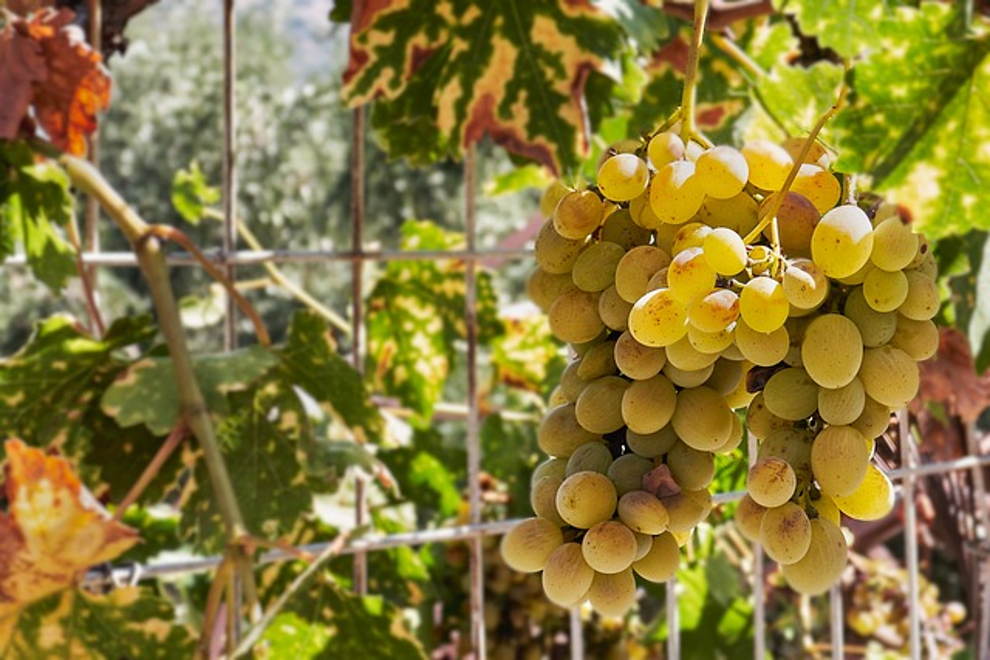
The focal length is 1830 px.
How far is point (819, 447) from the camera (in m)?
0.584
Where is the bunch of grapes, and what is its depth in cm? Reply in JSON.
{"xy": [707, 350], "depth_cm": 58.1}
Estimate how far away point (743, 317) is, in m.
0.575
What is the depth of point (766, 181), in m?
0.615
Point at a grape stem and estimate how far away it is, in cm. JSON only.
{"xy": [797, 169], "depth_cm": 58.5}
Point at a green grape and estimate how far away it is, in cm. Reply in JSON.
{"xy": [819, 560], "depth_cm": 58.5}
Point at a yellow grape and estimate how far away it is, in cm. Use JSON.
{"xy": [832, 350], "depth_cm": 58.1}
